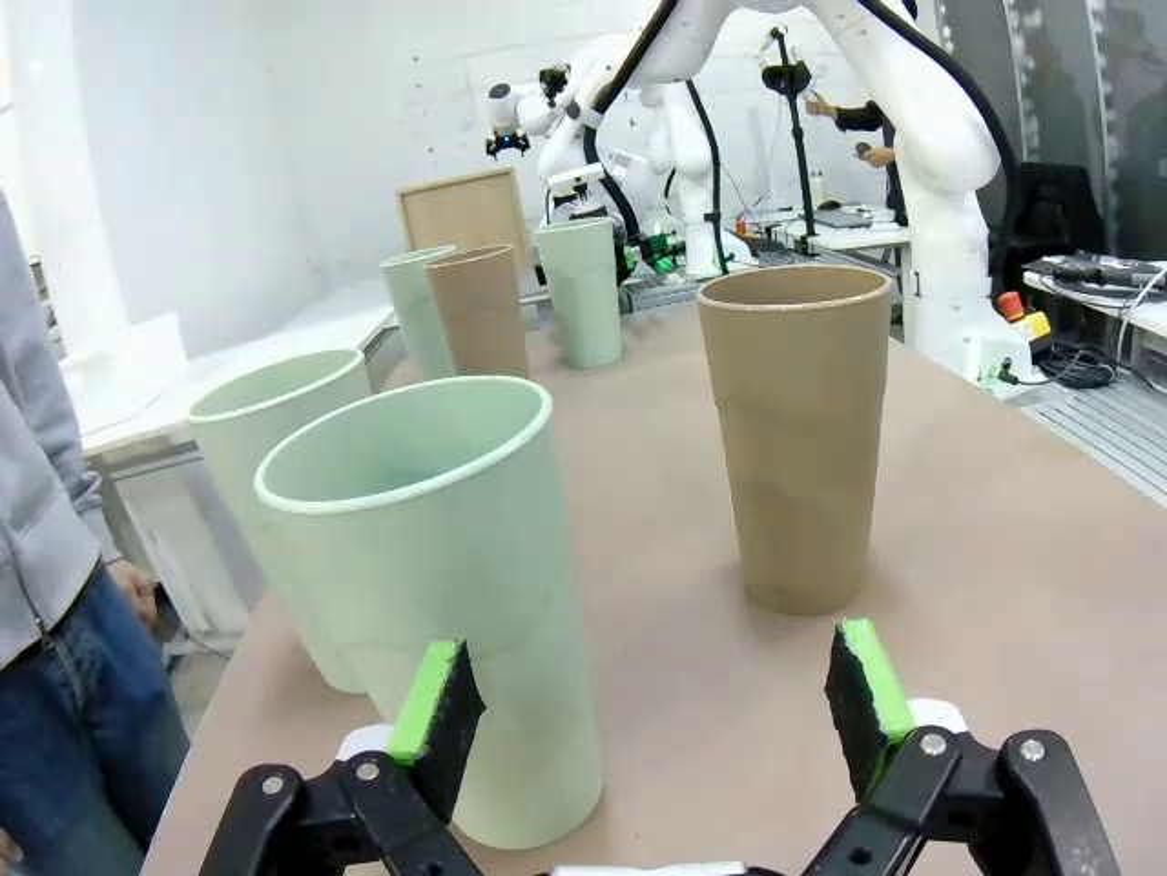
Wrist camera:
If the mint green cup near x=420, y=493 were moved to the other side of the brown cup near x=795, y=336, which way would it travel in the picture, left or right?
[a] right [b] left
[a]
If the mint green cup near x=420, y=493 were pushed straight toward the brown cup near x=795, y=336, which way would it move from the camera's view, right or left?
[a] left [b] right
[b]
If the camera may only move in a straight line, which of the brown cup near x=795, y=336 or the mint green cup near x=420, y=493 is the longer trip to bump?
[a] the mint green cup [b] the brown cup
[b]
